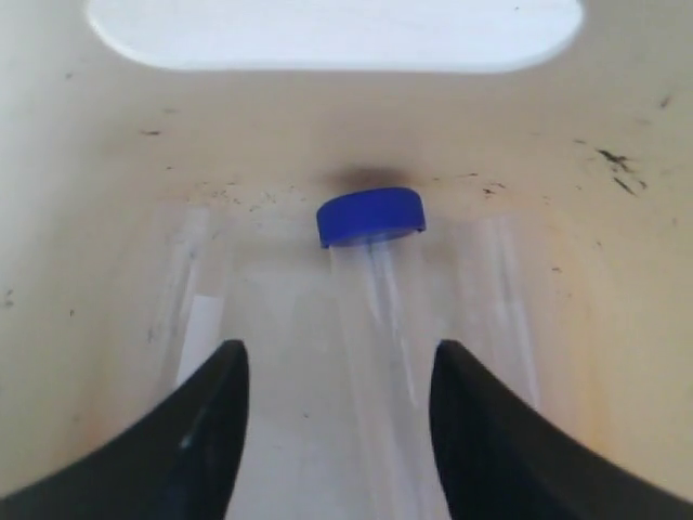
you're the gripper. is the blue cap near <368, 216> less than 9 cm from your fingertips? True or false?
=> True.
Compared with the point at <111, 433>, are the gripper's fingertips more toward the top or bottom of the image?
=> Top.
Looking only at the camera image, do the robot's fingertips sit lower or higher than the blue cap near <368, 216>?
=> Lower.
